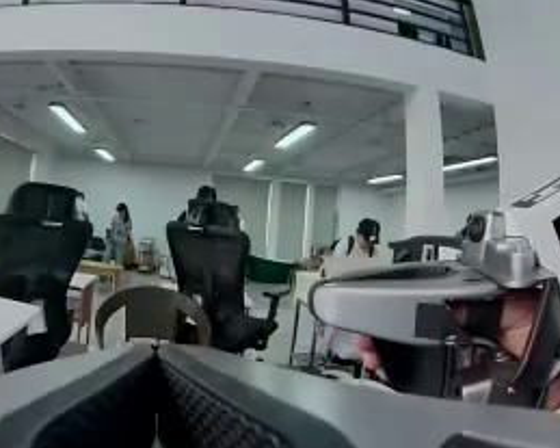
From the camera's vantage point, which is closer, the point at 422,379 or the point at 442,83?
the point at 422,379

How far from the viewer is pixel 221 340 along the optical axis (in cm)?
166.0

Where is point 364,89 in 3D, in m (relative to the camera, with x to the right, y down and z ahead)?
(1.005, -1.455, 3.643)

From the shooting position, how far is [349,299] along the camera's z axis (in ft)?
0.697

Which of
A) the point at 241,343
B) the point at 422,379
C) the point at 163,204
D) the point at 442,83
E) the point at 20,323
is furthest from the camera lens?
the point at 163,204

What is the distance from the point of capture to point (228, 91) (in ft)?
12.041

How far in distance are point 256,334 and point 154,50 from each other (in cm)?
219.6

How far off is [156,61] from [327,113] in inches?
103.65

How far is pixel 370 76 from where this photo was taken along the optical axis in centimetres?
280.1

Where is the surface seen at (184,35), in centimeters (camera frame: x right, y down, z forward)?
(-68.0, -152.9, 230.3)

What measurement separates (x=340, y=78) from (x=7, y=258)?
284.2 centimetres

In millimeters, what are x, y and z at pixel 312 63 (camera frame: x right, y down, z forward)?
(330, -1302, 2619)

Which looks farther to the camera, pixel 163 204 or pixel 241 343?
pixel 163 204

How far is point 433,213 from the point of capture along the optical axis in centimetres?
290.2

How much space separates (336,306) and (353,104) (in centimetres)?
426.7

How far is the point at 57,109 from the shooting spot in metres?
3.181

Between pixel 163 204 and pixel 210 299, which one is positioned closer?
pixel 210 299

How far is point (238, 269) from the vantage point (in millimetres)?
1756

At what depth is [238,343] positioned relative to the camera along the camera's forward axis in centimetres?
167.9

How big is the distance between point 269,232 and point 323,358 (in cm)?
403.7

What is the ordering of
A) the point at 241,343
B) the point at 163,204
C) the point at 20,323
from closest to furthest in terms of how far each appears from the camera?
the point at 20,323 → the point at 241,343 → the point at 163,204

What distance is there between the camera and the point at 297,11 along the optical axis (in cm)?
282.9

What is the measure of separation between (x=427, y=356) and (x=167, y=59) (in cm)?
278.1
